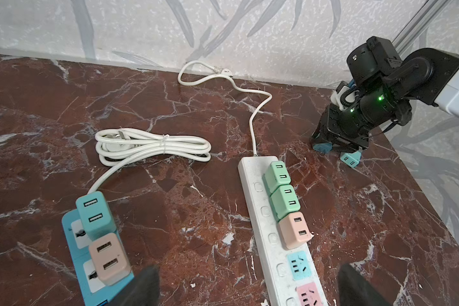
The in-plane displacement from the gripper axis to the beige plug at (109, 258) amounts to 14 cm left and 10 cm down.
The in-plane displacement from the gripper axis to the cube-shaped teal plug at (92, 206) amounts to 17 cm left and 7 cm down.
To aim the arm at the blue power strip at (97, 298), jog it 16 cm left and 15 cm down.
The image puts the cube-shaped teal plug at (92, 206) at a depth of 24 cm.
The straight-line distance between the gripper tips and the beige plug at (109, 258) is 20 cm.
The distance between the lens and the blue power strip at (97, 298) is 23 cm.
